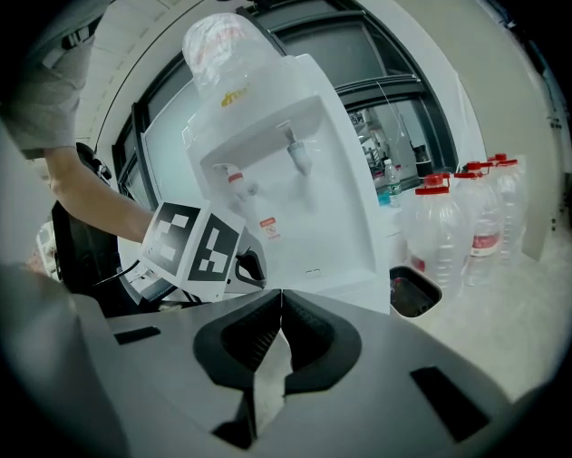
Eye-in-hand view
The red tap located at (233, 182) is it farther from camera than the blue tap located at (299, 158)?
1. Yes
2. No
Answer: 1.
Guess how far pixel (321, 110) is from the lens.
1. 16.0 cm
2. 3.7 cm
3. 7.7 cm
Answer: 1.
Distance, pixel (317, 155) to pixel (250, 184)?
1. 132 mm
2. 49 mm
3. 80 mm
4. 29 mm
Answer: 1.
